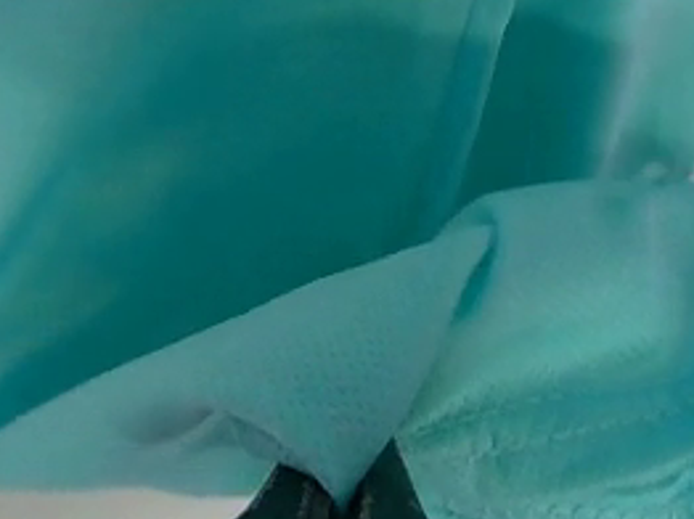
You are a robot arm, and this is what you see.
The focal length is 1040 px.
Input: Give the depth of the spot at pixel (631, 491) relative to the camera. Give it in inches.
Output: The depth is 6.2in.
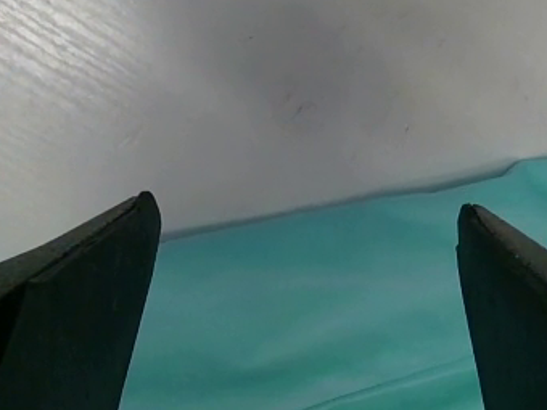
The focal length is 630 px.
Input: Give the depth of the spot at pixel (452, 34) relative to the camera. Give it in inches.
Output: The depth is 10.3in.
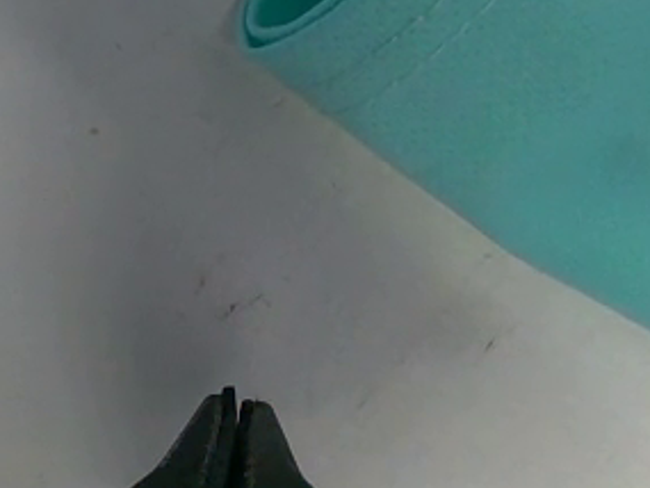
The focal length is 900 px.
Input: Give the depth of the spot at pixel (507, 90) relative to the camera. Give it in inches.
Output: The depth is 4.9in.
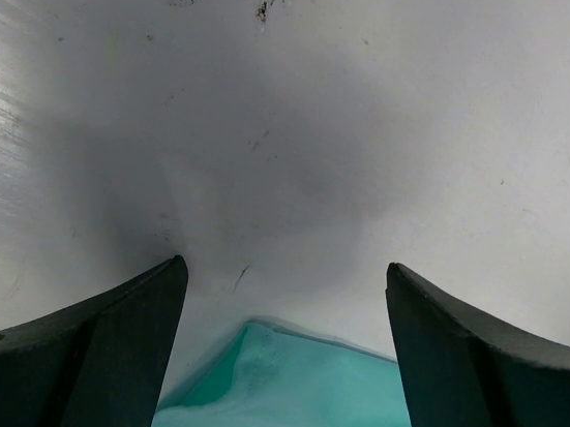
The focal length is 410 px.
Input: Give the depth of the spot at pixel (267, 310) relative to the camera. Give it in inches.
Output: The depth is 7.1in.
